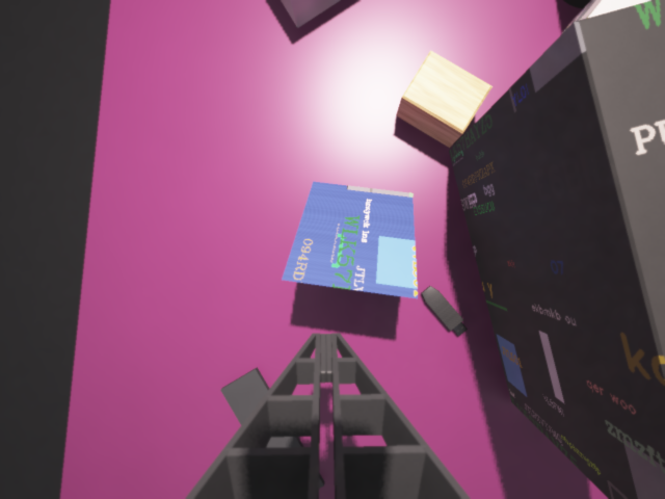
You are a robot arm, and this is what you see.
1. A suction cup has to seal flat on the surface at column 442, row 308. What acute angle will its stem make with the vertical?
around 0°
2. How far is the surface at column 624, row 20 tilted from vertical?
around 90°
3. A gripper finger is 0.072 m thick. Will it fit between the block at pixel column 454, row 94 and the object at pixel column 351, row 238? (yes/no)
no
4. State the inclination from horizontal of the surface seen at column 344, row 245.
around 46°
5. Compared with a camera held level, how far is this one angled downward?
around 86°
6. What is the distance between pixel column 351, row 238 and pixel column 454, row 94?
around 0.108 m
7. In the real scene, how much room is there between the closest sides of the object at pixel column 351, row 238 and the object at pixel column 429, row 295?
around 0.015 m
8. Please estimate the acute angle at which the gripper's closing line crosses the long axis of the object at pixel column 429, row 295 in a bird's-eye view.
around 50°
